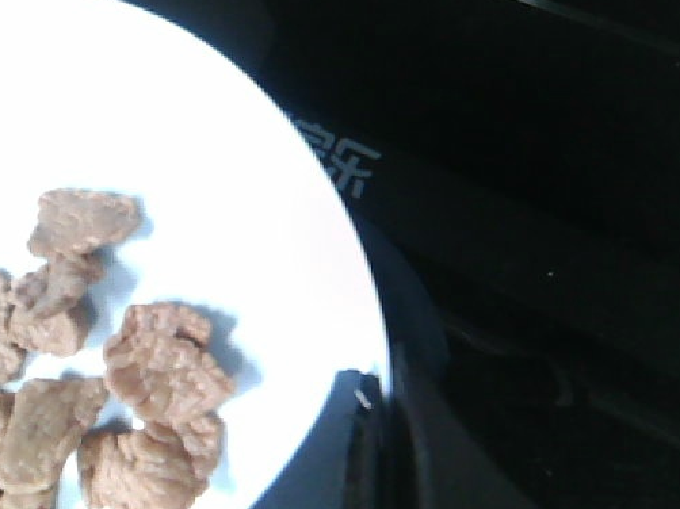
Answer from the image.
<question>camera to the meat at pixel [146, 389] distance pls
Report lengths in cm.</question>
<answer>13.9 cm</answer>
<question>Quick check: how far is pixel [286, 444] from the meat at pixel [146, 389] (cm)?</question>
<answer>3.1 cm</answer>
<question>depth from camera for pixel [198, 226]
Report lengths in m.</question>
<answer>0.140 m</answer>
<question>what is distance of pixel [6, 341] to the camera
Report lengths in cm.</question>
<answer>14.8 cm</answer>
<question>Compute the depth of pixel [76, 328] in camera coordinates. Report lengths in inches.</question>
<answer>5.6 in</answer>
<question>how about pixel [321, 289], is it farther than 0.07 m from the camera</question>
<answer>Yes</answer>
